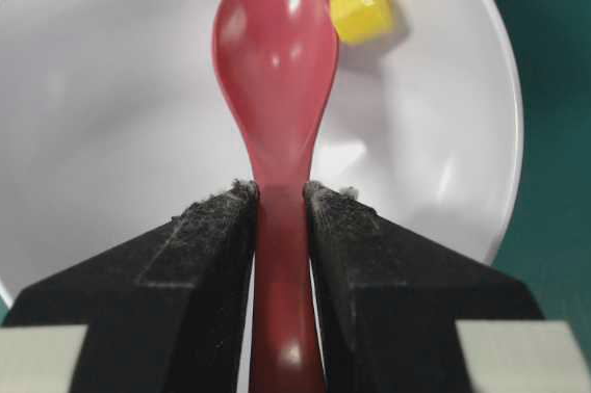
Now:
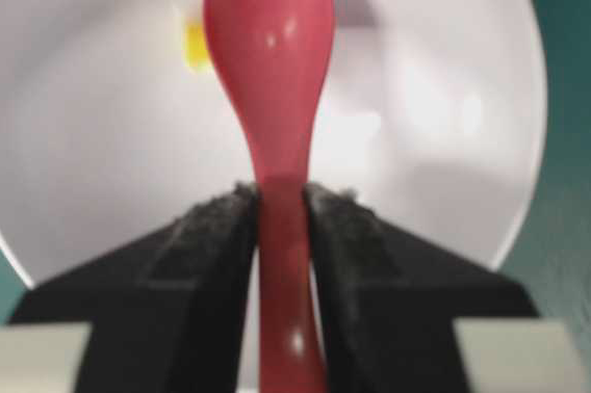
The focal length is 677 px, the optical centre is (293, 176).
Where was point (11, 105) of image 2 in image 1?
[12, 109]
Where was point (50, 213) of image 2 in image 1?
[26, 217]
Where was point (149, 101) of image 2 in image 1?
[142, 137]
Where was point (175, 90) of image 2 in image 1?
[169, 131]
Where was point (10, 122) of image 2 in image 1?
[7, 123]
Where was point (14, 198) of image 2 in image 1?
out of view
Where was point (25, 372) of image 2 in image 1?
on the gripper
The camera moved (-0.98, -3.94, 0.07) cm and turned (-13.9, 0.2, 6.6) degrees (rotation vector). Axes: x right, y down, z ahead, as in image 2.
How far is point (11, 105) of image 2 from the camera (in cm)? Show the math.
In image 1: (12, 109)
Lens distortion: small
Corrected for the turn = (12, 109) rotated by (13.9, -0.2, -6.6) degrees = (-21, -29)
Disparity in y = -29 - 105 = -134 px
Pixels from centre = -29 - 176 = -205 px
Depth = (focal length · move down - pixels from centre · move ahead) / disparity = (677 · (-3.94) - (-205) · 0.07) / (-134) = (-2667.38 - (-14.35)) / (-134) = -2653.03 / (-134) = 19.8 cm
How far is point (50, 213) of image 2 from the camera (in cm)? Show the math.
In image 1: (26, 217)
Lens distortion: small
Corrected for the turn = (26, 217) rotated by (13.9, -0.2, -6.6) degrees = (18, 83)
Disparity in y = 83 - 213 = -130 px
Pixels from centre = 83 - 176 = -93 px
Depth = (focal length · move down - pixels from centre · move ahead) / disparity = (677 · (-3.94) - (-93) · 0.07) / (-130) = (-2667.38 - (-6.51)) / (-130) = -2660.87 / (-130) = 20.5 cm
